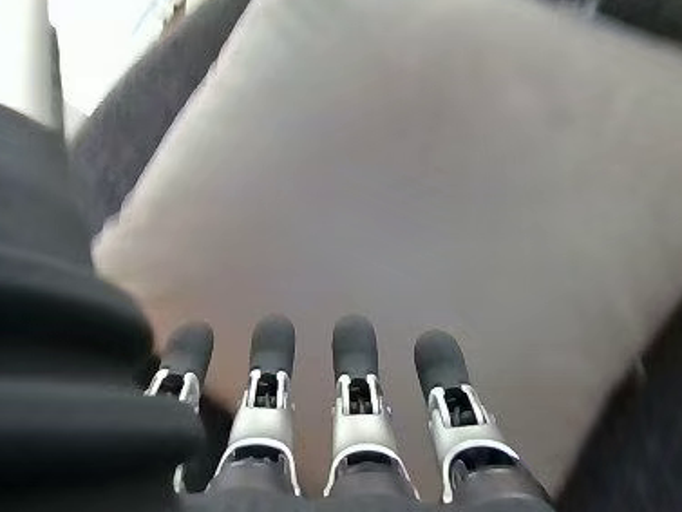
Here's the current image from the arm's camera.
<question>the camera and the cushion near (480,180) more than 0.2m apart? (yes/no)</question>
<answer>yes</answer>
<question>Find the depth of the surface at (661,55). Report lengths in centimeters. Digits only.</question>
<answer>36.0</answer>
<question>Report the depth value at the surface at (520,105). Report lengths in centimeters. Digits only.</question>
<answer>35.5</answer>
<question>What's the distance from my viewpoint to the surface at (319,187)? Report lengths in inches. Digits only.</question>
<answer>14.2</answer>
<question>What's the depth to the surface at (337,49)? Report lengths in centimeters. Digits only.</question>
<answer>37.4</answer>
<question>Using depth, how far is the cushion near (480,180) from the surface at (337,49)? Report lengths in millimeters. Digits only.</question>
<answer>130</answer>
